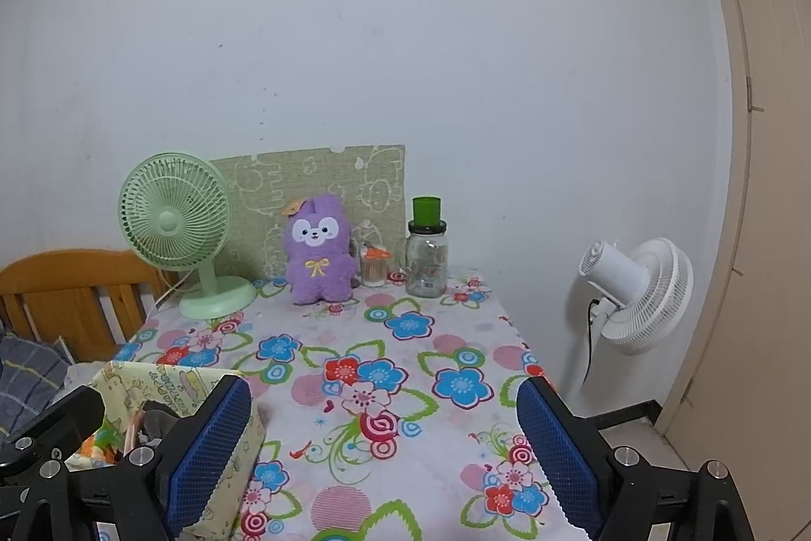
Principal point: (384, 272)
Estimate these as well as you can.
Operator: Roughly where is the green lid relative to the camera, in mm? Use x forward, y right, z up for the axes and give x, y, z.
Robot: (646, 79, 132)
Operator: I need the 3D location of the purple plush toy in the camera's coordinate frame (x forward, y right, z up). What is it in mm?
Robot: (680, -115, 27)
